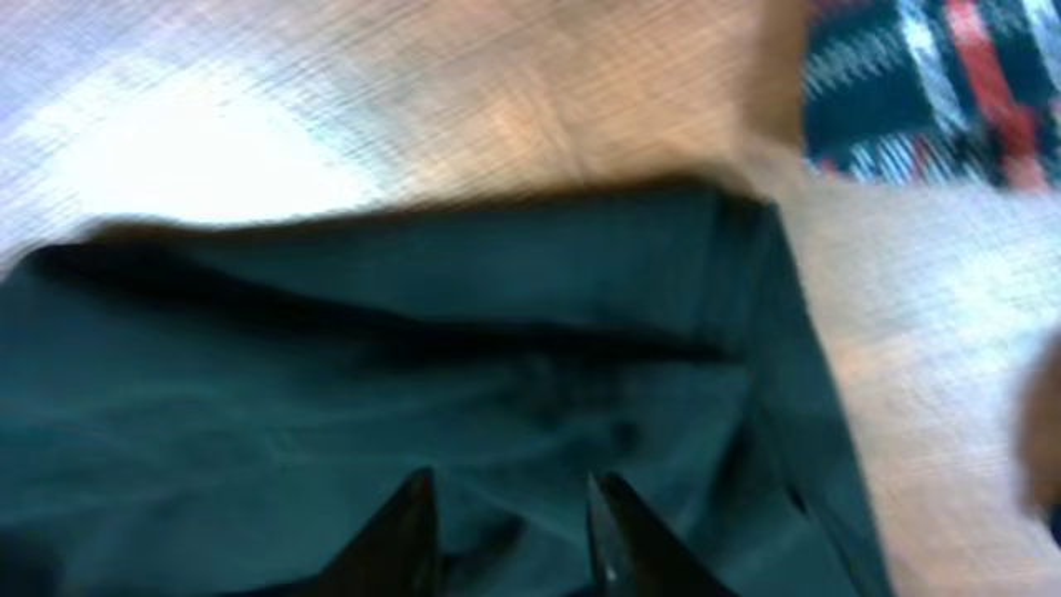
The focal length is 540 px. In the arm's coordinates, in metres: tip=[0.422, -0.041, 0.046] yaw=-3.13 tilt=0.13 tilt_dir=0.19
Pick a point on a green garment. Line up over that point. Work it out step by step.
Green garment: pixel (524, 345)
Where the gripper would land: (552, 343)
Gap right in the picture ≈ -0.008 m
Gap up in the picture ≈ -0.002 m
Picture right, in the arm's axes = (cos(yaw), sin(yaw)) = (cos(-3.13), sin(-3.13)) = (-1.000, -0.012)
Picture up, in the arm's axes = (-sin(yaw), cos(yaw)) = (0.012, -1.000)
Move = gap right × picture right + gap up × picture up = -0.008 × (-1.000, -0.012) + (-0.002) × (0.012, -1.000) = (0.008, 0.002) m
Target = tip + move = (0.422, -0.041) + (0.008, 0.002) = (0.430, -0.039) m
Length of the move = √(0.008² + 0.002²) = 0.008 m
Lined up to begin with (within 0.02 m)? 0.008 < 0.02, so yes
